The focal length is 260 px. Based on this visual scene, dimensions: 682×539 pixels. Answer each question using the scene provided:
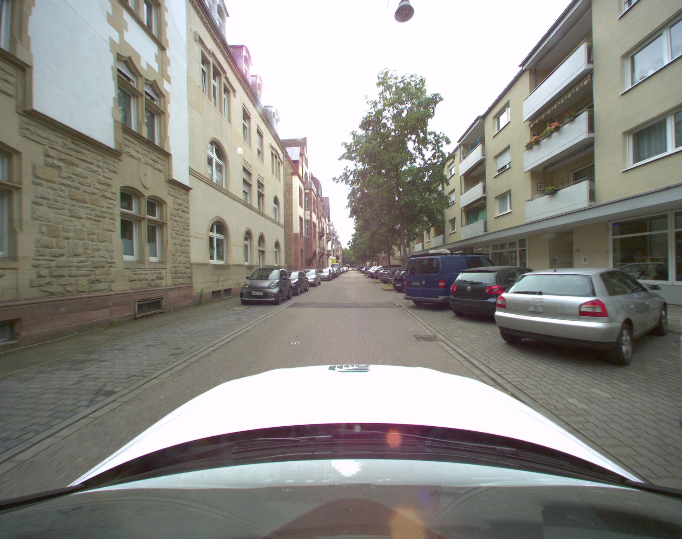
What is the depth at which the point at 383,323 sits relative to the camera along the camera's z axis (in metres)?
7.15

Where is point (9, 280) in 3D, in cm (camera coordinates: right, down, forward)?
(-619, 22, 469)

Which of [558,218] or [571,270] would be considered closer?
[571,270]

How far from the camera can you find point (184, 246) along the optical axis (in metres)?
9.54

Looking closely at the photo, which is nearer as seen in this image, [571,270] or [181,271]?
[571,270]

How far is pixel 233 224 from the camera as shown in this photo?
1362 cm

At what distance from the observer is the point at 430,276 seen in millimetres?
8957

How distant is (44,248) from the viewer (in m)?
5.21

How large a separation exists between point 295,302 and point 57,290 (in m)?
7.15

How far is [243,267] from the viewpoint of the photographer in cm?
1448

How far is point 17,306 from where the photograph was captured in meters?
4.76

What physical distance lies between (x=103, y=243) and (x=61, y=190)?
1391 mm

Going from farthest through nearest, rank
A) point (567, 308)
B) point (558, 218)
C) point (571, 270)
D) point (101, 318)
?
point (558, 218) > point (101, 318) > point (571, 270) > point (567, 308)

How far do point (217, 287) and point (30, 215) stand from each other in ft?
22.9

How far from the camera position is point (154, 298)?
8000 mm

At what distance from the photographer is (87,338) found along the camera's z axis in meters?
5.47

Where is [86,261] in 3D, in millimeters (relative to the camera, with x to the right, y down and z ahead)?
(-6126, -154, 6040)

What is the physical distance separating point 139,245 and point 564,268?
1072 centimetres

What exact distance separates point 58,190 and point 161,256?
3366 mm

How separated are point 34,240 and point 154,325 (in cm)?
284

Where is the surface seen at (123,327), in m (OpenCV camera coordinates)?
(-5.67, 1.50, 6.51)

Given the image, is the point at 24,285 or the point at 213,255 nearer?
the point at 24,285

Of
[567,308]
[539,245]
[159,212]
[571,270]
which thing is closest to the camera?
[567,308]
